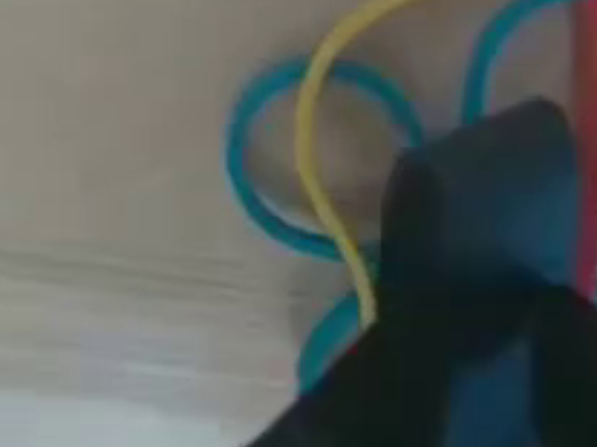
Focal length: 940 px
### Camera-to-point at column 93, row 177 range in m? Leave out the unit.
0.120

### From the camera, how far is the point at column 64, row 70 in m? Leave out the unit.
0.112

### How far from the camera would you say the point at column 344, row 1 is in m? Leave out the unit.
0.110

